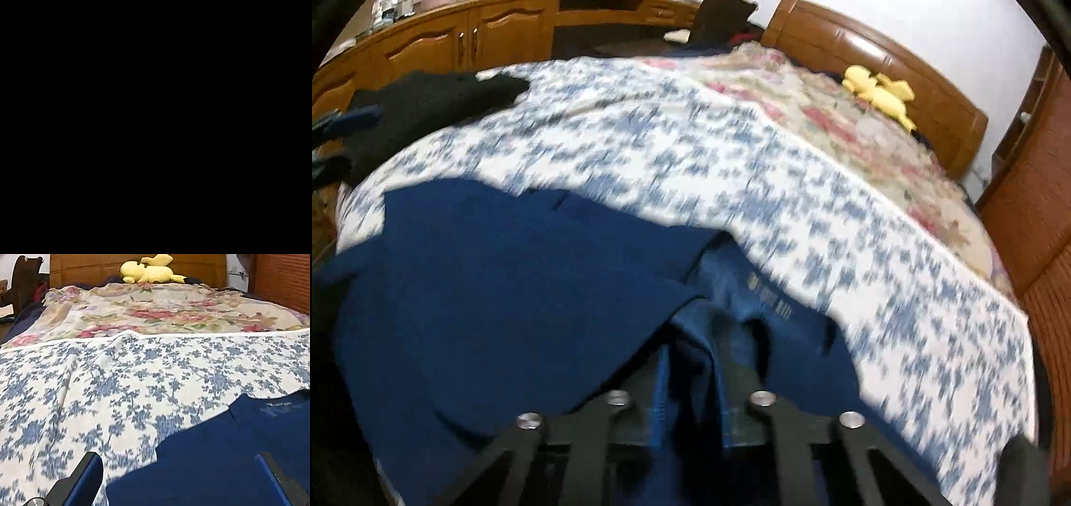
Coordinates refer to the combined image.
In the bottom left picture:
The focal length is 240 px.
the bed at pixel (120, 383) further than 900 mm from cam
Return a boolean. false
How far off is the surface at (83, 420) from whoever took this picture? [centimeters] 35.2 cm
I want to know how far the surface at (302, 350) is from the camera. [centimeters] 62.7 cm
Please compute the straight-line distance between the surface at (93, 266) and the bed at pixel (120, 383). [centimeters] 151.0 cm
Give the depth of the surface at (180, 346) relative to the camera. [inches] 25.2 in
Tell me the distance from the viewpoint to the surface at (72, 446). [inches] 11.8 in
